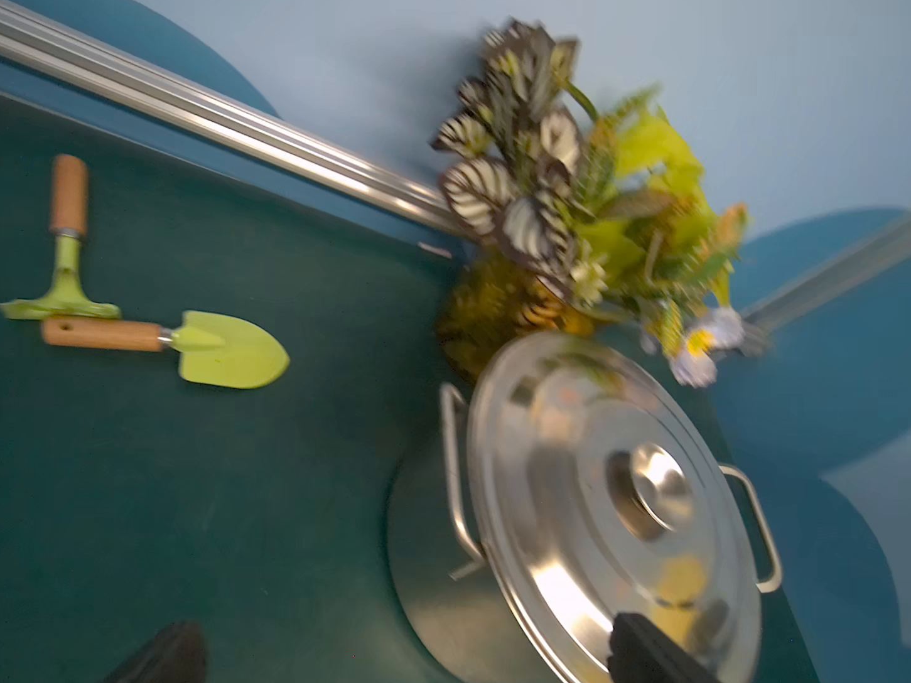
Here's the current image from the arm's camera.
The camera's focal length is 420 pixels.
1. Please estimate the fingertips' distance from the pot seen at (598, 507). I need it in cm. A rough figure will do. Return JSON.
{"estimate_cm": 20}
